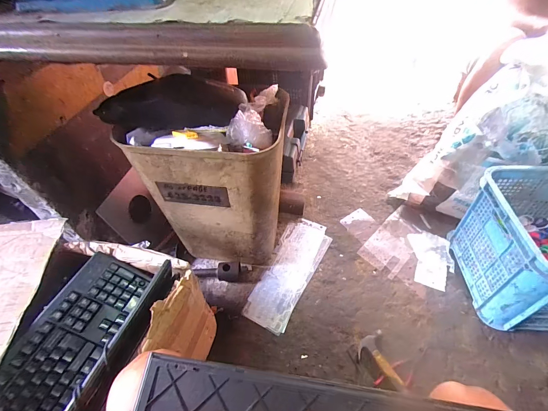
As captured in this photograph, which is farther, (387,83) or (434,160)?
(387,83)

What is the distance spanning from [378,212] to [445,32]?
119.4cm

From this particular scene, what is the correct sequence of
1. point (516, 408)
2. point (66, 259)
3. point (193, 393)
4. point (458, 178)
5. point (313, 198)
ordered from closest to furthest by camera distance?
point (193, 393)
point (66, 259)
point (516, 408)
point (458, 178)
point (313, 198)

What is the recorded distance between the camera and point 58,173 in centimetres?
68.0

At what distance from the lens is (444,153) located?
3.292 ft

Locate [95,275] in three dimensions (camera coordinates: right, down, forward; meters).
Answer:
(-0.358, 0.140, 0.573)

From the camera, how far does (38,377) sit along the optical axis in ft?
1.478

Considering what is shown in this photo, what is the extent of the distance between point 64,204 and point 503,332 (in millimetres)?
1228

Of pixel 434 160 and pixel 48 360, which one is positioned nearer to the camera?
pixel 48 360

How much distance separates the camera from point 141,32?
1.141 ft

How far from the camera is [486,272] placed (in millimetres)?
816

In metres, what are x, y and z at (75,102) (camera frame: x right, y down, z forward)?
(-0.481, -0.250, 0.695)

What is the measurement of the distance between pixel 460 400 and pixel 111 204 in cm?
91.1

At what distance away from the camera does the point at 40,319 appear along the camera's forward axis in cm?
49.3

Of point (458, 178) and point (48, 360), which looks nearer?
point (48, 360)

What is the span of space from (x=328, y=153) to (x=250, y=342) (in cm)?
88.8

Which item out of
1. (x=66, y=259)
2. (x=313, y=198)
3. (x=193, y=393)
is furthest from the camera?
(x=313, y=198)

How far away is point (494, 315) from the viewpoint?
783mm

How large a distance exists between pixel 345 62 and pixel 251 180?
53.62 inches

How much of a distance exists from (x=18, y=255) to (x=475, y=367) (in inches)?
43.70

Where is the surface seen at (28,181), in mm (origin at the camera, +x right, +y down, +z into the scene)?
(-525, -50, 612)

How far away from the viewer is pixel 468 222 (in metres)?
0.900

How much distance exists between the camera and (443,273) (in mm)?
936
